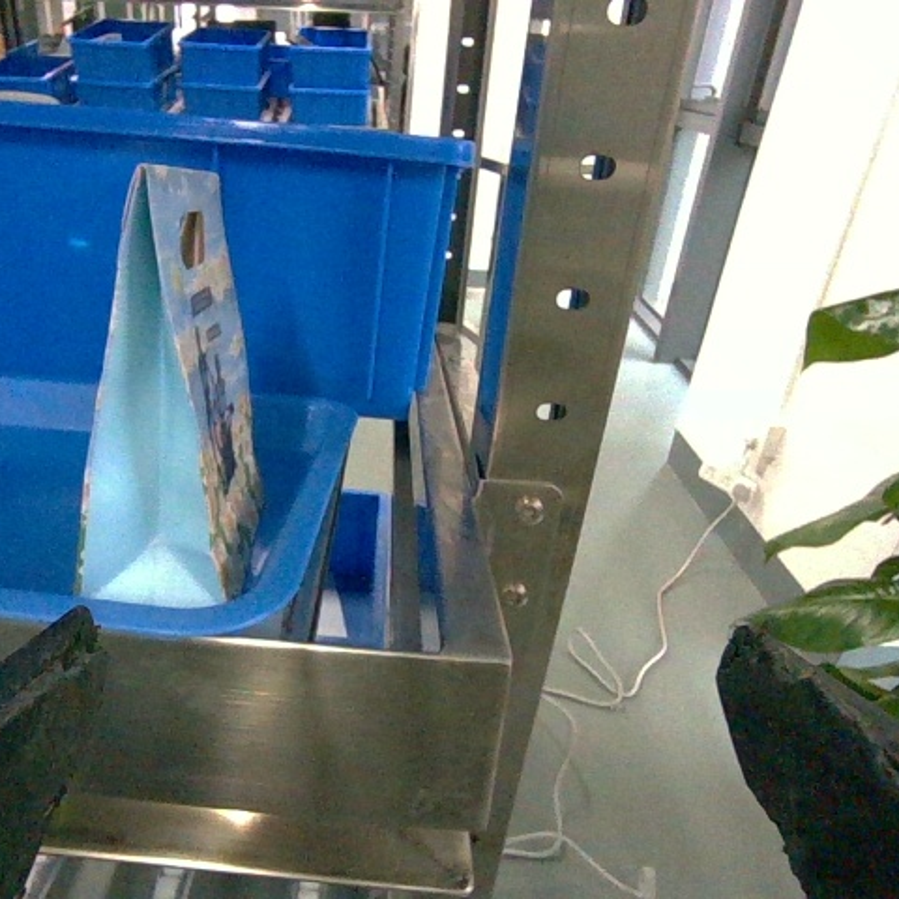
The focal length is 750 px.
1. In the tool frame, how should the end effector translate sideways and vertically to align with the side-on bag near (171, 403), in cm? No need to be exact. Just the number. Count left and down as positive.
(7, 4)
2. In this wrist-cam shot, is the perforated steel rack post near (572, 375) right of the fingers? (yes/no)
Yes
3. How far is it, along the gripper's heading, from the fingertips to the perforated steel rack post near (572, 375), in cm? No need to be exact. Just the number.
21
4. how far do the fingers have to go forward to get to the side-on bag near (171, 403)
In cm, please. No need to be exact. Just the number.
16
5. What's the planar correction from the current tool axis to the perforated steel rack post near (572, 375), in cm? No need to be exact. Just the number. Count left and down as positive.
(-8, 5)
